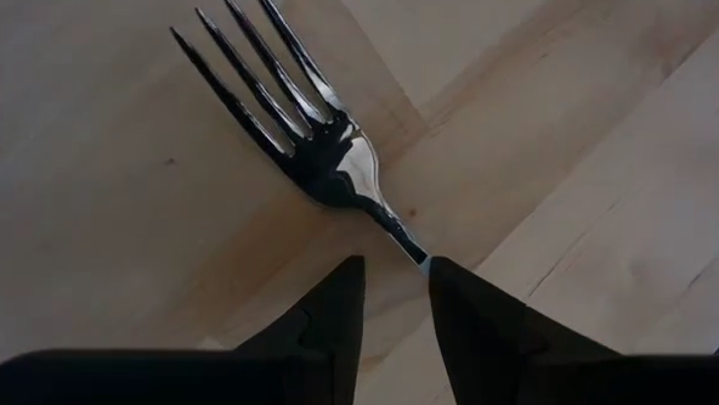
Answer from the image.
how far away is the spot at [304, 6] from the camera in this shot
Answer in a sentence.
In this image, the depth of the spot at [304, 6] is roughly 0.080 meters.

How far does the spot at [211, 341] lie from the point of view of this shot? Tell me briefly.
The camera depth at the spot at [211, 341] is 0.092 meters.

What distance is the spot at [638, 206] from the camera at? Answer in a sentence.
From the viewpoint of this photo, the spot at [638, 206] is 0.131 meters away.

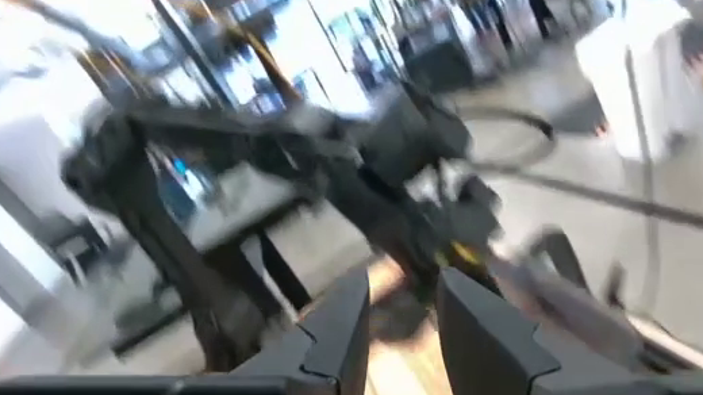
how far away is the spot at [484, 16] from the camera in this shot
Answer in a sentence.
In this image, the depth of the spot at [484, 16] is roughly 4.335 meters.

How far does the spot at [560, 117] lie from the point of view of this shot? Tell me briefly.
The camera depth at the spot at [560, 117] is 2.893 meters.

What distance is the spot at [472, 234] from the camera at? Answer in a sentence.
From the viewpoint of this photo, the spot at [472, 234] is 0.356 meters away.

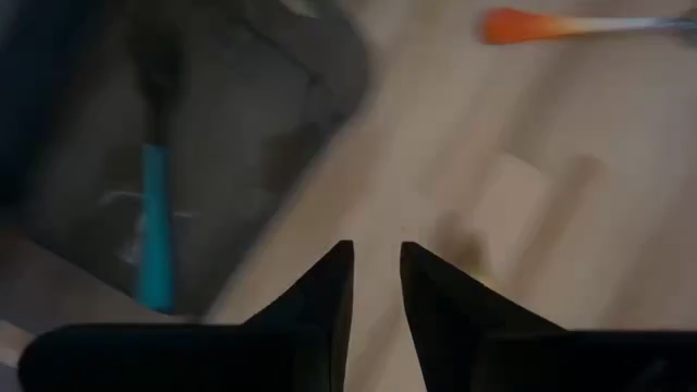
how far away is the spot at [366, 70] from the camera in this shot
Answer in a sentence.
In this image, the depth of the spot at [366, 70] is roughly 0.214 meters.

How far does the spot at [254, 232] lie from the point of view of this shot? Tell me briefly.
The camera depth at the spot at [254, 232] is 0.218 meters.

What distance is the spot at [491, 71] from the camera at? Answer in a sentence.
From the viewpoint of this photo, the spot at [491, 71] is 0.223 meters away.

